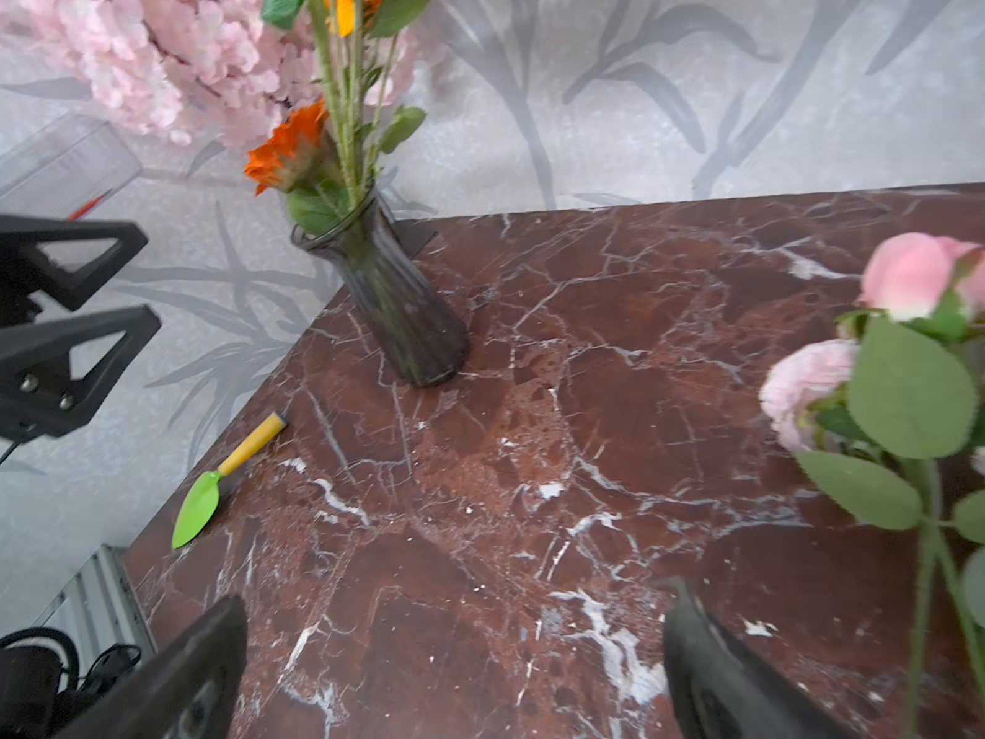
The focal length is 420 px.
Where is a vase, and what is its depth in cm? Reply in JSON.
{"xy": [418, 329], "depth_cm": 45.9}
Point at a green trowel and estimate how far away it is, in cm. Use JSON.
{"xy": [199, 507], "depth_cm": 56.7}
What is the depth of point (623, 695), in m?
0.265
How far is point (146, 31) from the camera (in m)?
0.408
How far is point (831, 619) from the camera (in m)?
0.242
